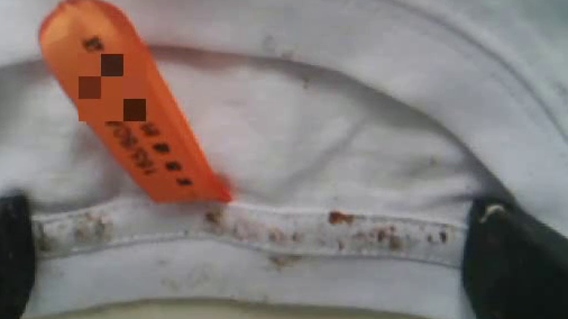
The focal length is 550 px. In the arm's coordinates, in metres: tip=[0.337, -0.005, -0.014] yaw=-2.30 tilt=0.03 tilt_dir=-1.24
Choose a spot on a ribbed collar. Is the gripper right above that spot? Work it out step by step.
Ribbed collar: pixel (259, 240)
Where the gripper would land: (253, 223)
Offset right in the image ≈ 0.002 m
Offset up in the image ≈ -0.005 m
Image right, in the arm's axes = (cos(yaw), sin(yaw)) = (cos(-2.30), sin(-2.30)) = (-0.666, -0.746)
Image up, in the arm's axes = (-sin(yaw), cos(yaw)) = (0.746, -0.666)
Move = offset right × image right + offset up × image up = 0.002 × (-0.666, -0.746) + (-0.005) × (0.746, -0.666) = (-0.005, 0.002) m
New position = tip + move = (0.337, -0.005) + (-0.005, 0.002) = (0.332, -0.003) m
Length of the move = √((-0.005)² + 0.002²) = 0.005 m
Lined up (within 0.02 m)? 0.005 < 0.02, so yes
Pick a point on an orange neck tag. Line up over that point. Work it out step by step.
Orange neck tag: pixel (131, 105)
Where the gripper would land: (253, 223)
Offset right in the image ≈ -0.024 m
Offset up in the image ≈ 0.032 m
Image right, in the arm's axes = (cos(yaw), sin(yaw)) = (cos(-2.30), sin(-2.30)) = (-0.666, -0.746)
Image up, in the arm's axes = (-sin(yaw), cos(yaw)) = (0.746, -0.666)
Move = offset right × image right + offset up × image up = -0.024 × (-0.666, -0.746) + 0.032 × (0.746, -0.666) = (0.040, -0.003) m
New position = tip + move = (0.337, -0.005) + (0.040, -0.003) = (0.377, -0.008) m
Length of the move = √(0.040² + (-0.003)²) = 0.040 m
Lined up to begin with (within 0.02 m)? 0.040 ≥ 0.02, so no
